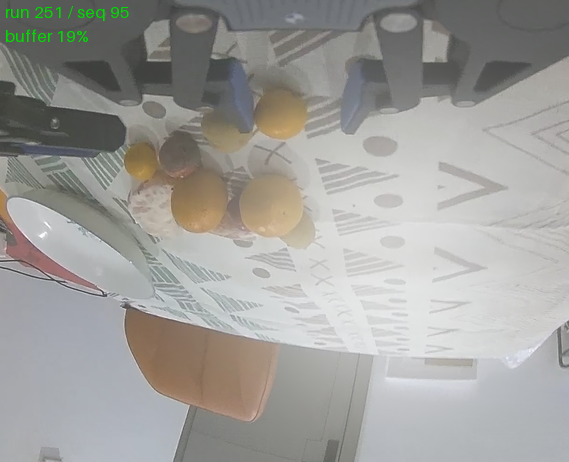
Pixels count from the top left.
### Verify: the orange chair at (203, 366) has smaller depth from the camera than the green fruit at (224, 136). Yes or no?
no

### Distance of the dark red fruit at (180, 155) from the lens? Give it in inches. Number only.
7.9

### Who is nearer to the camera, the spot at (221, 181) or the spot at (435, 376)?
spot at (221, 181)

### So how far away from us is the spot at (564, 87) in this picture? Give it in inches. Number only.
4.3

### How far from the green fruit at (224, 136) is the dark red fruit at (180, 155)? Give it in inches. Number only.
1.7

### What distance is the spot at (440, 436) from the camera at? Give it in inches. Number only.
51.9

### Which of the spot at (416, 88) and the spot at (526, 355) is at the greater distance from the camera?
spot at (526, 355)

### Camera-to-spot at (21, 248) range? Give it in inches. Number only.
24.4

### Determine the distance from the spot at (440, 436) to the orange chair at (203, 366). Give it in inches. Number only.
47.7

